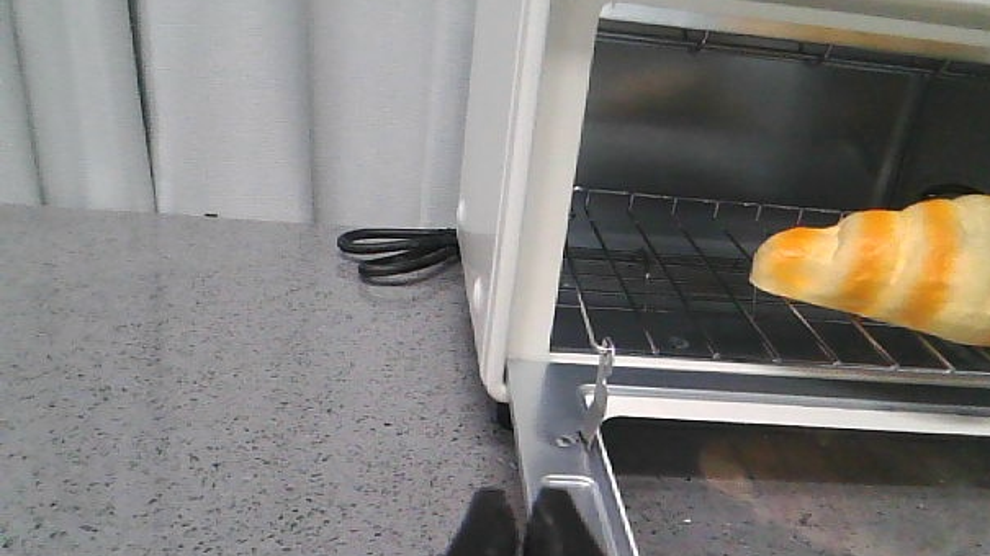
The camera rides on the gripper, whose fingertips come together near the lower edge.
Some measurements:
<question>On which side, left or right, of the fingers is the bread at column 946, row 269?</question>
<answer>Right for the bread at column 946, row 269.</answer>
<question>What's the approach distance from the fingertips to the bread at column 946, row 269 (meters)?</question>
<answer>Around 0.196m forward.</answer>
